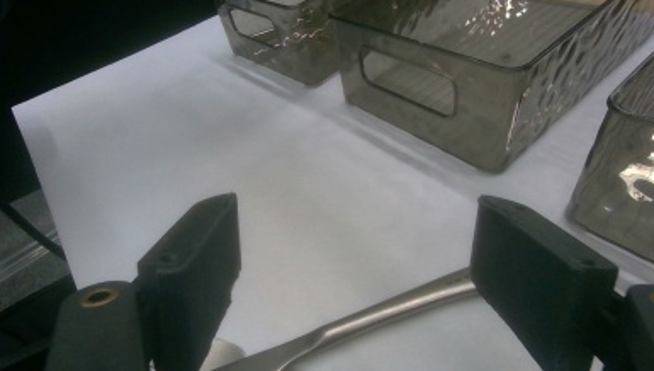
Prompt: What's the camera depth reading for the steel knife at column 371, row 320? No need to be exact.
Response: approximately 7 inches

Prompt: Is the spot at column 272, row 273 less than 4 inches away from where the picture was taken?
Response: no

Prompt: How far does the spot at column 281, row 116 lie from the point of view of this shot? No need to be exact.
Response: approximately 13 inches

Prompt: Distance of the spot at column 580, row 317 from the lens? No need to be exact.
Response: approximately 3 inches

